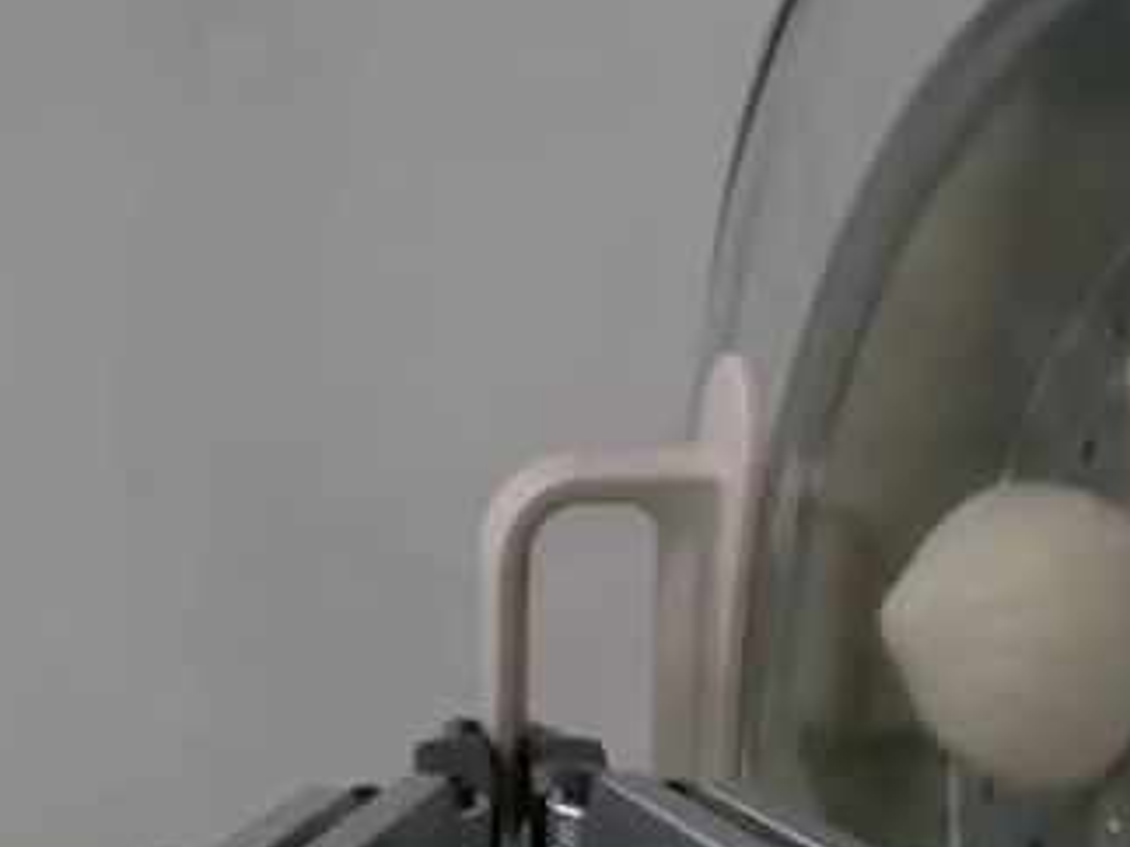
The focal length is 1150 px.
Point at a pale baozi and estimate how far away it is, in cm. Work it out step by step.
Position in the image: (1019, 603)
Endpoints: (1019, 484), (1019, 785)
Size in the image = 785 - 484 = 301 px
Actual size ≈ 7.5 cm
Distance = focal length · actual size / size in the image = 1150 · 7.5 / 301 = 28.7 cm
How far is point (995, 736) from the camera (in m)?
0.280
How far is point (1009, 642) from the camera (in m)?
0.275
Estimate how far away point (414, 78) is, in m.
0.517
